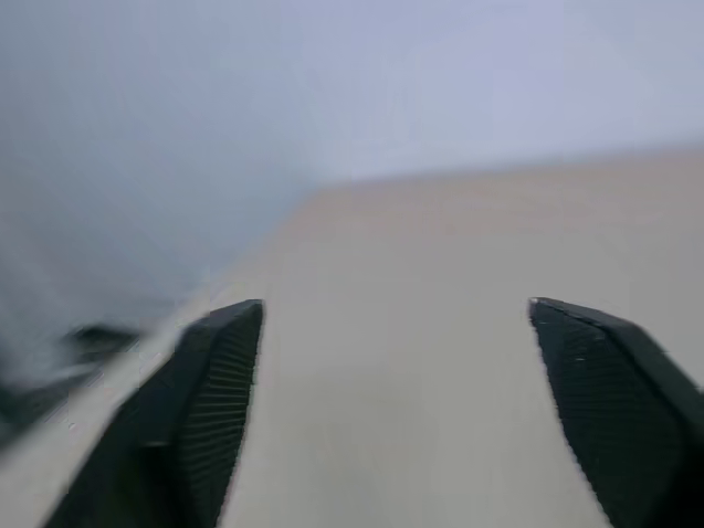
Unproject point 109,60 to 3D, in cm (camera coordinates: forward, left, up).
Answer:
(85.8, 48.4, 40.9)

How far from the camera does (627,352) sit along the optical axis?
0.07 m

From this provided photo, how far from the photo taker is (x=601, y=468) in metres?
0.07

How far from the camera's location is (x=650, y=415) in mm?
64

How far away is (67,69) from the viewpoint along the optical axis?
35.29 inches

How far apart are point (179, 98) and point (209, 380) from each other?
0.91 meters

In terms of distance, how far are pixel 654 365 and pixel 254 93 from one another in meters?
0.83

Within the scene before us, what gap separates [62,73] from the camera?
2.975 feet

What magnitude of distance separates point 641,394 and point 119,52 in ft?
3.35

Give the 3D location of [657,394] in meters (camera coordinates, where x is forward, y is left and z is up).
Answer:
(0.063, -0.044, -0.019)

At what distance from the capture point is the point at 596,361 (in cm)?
7.6

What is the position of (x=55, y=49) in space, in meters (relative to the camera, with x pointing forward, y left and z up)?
(0.882, 0.611, 0.444)

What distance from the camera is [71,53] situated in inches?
34.46

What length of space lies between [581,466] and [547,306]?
32mm

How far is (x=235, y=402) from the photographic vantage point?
7.9 cm

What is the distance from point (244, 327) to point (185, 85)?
882 mm

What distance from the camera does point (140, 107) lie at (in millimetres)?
888
